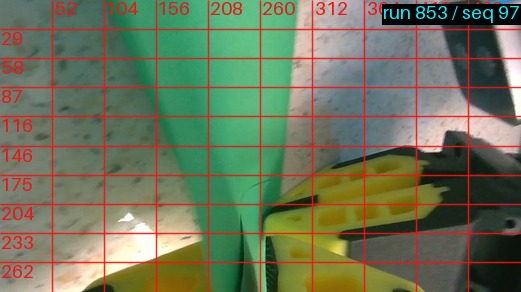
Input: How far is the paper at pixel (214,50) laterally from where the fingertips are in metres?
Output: left by 0.013 meters
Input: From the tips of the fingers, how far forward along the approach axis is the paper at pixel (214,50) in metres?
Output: 0.039 meters
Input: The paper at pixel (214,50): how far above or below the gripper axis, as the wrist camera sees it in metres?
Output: up by 0.046 meters
